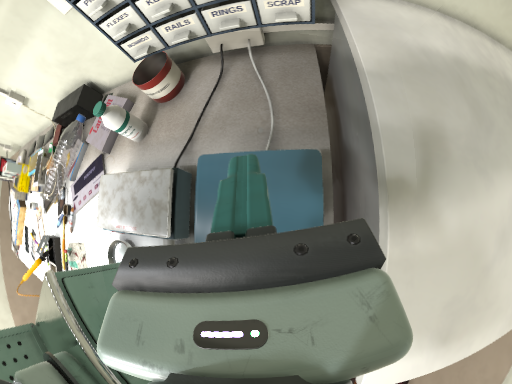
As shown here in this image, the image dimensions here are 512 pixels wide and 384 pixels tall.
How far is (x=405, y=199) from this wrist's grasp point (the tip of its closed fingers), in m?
0.158

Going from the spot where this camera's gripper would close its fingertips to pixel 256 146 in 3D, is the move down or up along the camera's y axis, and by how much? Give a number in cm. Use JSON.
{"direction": "up", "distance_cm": 6.5}

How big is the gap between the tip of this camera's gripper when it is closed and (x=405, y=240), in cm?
16.7

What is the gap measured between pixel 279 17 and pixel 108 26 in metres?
0.245

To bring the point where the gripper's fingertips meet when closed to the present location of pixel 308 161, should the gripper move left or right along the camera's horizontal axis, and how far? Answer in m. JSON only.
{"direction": "right", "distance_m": 0.069}

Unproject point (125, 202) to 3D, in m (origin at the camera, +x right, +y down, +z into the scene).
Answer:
(-0.235, 0.019, 0.316)

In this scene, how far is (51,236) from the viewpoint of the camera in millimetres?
438

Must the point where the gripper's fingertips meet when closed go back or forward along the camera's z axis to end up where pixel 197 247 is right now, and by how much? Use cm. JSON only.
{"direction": "back", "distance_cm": 8.5}

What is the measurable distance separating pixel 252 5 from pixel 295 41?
0.236 m

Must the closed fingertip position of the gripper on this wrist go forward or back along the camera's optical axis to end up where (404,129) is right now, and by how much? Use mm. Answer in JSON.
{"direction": "forward", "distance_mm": 21}

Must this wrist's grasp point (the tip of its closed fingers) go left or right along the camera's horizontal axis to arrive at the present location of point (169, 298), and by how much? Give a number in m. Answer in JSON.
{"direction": "left", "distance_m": 0.019}

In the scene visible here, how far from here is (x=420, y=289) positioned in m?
0.148

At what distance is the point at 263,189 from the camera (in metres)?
0.106

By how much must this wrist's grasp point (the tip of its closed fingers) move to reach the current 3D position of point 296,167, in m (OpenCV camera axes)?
(0.055, -0.014, 0.085)

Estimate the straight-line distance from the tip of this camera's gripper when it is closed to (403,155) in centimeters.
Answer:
16.2

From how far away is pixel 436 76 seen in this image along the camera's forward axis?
0.168 meters

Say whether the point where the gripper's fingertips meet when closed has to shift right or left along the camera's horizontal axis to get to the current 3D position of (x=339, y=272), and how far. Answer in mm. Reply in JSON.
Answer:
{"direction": "right", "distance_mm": 31}

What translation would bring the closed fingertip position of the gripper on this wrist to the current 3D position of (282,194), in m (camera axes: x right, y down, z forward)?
(0.038, 0.018, 0.084)

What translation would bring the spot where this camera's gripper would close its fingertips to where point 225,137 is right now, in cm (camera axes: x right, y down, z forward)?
(-5.0, -8.7, 21.8)

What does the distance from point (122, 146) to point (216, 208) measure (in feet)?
1.546
